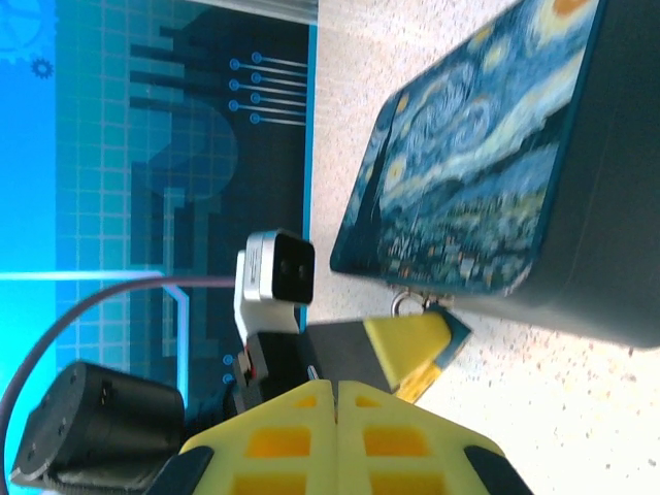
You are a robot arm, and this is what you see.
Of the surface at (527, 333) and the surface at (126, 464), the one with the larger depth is the surface at (527, 333).
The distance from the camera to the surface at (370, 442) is 7.2 cm.
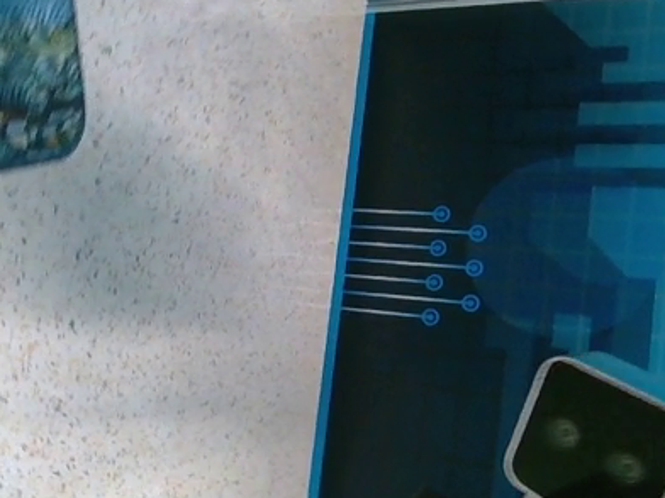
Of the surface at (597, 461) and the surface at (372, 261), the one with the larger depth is the surface at (372, 261).
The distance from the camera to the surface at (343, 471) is 69.0 cm.
